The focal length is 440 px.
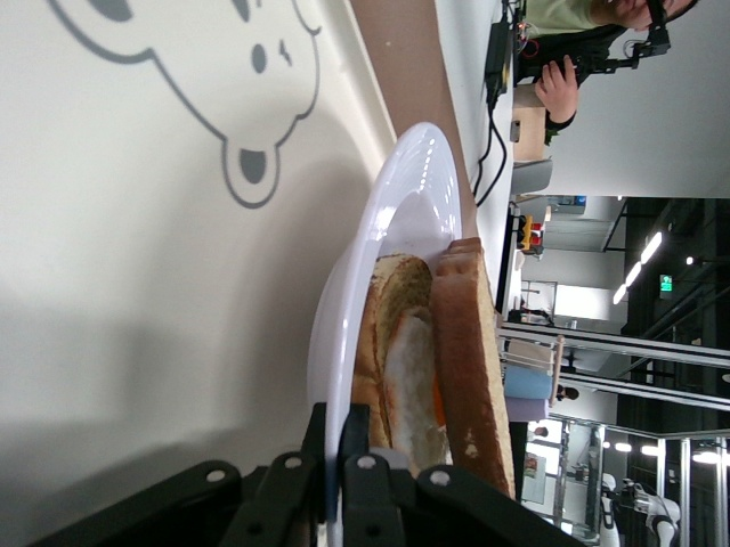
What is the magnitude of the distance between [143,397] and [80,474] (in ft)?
0.077

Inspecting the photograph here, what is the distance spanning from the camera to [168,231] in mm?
131

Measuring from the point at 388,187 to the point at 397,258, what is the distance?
0.060 m

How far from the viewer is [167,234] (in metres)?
0.131

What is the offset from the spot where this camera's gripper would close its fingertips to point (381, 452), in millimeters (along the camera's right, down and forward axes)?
(14, -8, -28)

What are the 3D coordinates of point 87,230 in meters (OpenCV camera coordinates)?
(-0.069, -0.012, 0.107)

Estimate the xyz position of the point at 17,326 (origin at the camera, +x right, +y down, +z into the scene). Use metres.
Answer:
(-0.075, 0.010, 0.094)

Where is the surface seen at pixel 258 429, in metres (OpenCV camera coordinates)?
(-0.046, 0.062, 0.183)

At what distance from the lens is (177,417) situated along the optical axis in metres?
0.139

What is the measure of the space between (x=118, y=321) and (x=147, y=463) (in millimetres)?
45

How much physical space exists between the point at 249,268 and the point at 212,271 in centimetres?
2.1

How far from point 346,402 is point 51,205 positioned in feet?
0.306

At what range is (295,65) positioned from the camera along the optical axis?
186mm

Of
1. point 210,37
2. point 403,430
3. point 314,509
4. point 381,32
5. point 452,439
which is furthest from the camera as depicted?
point 381,32

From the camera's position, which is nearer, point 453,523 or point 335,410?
point 453,523

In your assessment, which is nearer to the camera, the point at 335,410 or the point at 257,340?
the point at 335,410

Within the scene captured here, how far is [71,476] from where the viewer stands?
0.354ft

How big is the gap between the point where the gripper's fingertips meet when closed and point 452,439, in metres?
0.042

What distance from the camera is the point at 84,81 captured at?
0.340 ft

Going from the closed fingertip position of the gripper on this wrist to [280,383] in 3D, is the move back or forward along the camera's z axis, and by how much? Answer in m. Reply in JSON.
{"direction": "forward", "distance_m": 0.032}

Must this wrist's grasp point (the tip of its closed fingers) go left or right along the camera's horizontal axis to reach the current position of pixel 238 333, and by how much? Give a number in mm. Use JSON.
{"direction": "left", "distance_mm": 38}

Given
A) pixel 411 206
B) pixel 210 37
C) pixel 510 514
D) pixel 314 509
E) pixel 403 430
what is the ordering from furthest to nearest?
pixel 411 206
pixel 403 430
pixel 210 37
pixel 314 509
pixel 510 514

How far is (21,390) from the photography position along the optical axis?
0.313ft

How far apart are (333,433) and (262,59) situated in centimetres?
13.6

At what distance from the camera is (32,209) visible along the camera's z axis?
9.5 cm

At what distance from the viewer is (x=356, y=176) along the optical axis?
254 millimetres

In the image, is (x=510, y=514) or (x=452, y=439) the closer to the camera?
(x=510, y=514)
